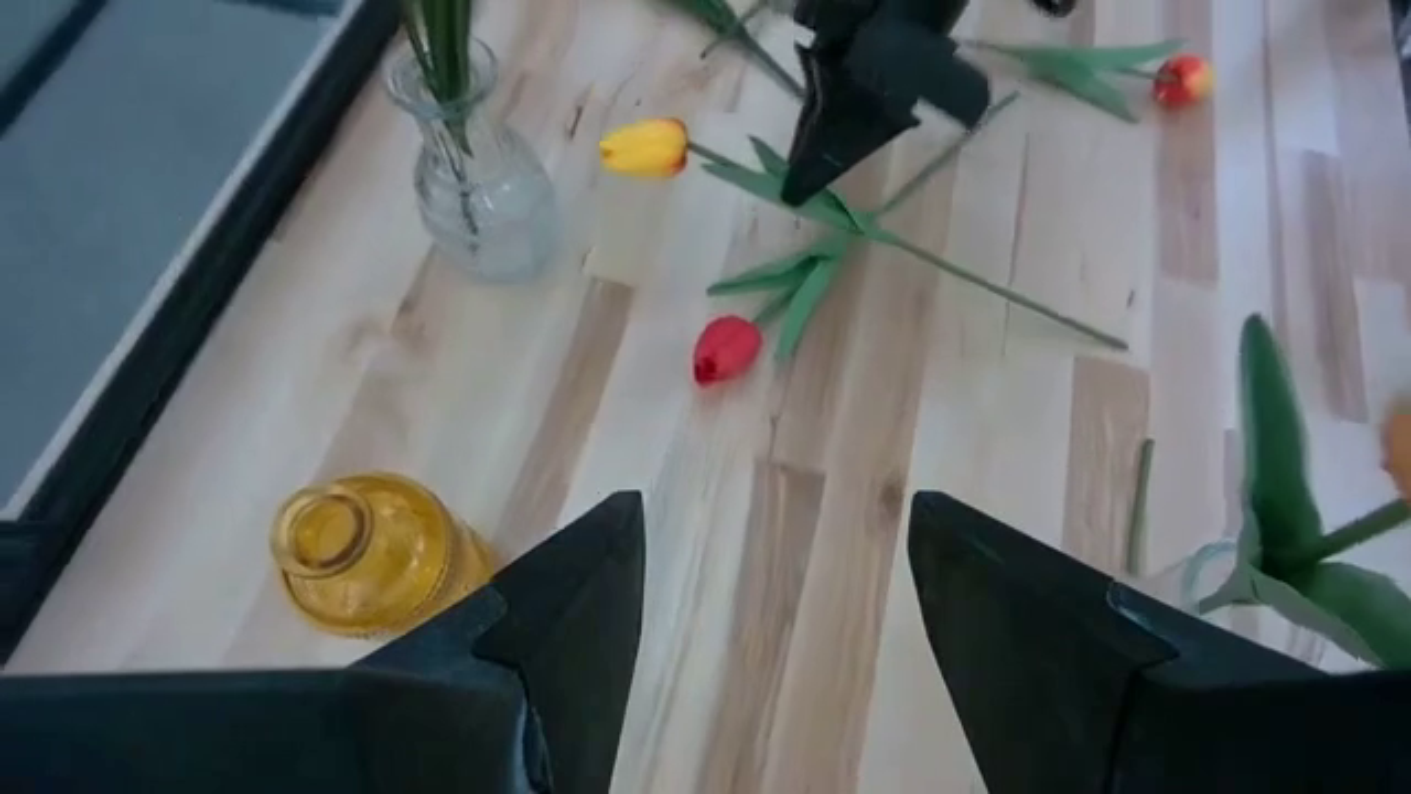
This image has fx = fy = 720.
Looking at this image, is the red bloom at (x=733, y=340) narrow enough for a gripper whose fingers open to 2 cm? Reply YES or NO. NO
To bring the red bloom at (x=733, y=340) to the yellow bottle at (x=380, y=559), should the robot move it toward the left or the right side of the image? Left
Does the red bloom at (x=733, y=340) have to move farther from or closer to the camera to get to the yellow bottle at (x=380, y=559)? Closer
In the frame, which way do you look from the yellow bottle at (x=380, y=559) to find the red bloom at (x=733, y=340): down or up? Up
